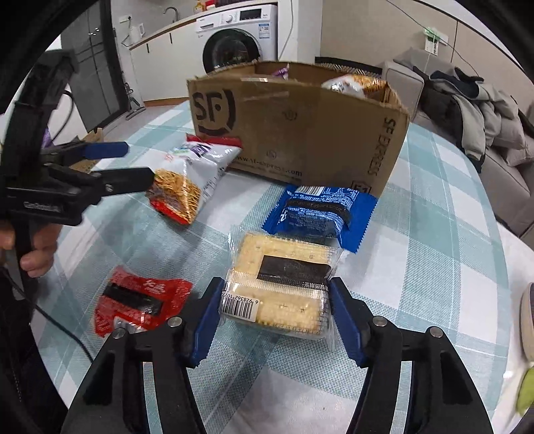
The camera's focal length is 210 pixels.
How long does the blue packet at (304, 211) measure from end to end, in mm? 78
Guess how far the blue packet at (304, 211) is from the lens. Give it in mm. 146
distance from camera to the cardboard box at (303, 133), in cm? 14.9
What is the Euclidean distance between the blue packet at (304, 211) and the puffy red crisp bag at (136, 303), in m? 0.140
